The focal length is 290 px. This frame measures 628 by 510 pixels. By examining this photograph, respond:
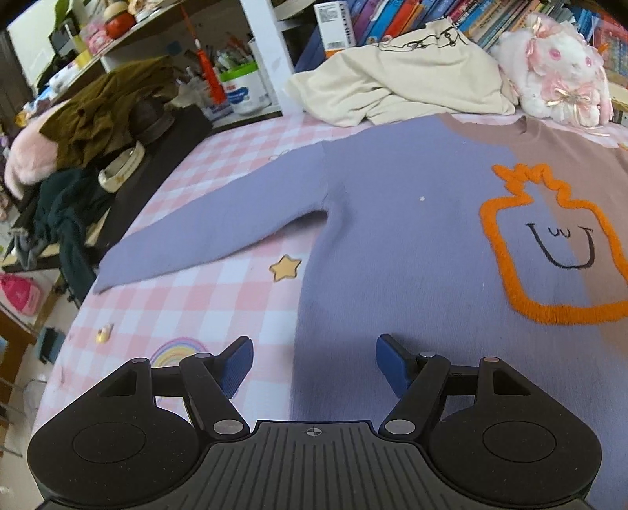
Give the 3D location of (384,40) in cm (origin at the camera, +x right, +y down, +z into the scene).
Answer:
(11.9, -39.5, 38.1)

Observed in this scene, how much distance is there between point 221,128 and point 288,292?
465mm

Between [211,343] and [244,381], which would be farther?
[211,343]

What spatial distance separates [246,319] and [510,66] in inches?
18.99

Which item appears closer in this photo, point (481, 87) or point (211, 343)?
point (211, 343)

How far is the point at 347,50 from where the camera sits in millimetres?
349

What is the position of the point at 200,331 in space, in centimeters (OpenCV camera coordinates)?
(-8.7, 4.6, 20.6)

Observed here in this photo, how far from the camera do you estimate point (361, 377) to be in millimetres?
150

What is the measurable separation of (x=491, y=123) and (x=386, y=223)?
0.256 m

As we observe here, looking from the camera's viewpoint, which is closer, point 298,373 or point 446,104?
point 298,373

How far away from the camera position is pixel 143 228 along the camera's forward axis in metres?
0.325

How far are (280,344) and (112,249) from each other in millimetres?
286

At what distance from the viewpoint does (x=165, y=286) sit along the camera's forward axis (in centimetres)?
24.9

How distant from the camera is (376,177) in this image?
0.845ft

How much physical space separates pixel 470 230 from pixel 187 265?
0.247m

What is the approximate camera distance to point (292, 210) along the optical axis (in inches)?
9.72

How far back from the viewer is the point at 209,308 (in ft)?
0.719

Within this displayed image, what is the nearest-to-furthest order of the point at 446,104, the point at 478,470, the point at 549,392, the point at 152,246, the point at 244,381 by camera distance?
the point at 478,470, the point at 549,392, the point at 244,381, the point at 152,246, the point at 446,104

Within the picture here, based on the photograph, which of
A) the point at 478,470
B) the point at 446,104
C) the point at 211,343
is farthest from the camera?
the point at 446,104

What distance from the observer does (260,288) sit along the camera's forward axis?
0.717ft

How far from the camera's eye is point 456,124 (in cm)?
30.0

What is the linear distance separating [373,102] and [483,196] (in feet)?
0.763

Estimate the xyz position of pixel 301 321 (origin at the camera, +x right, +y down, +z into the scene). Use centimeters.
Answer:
(-0.9, 3.2, 18.2)
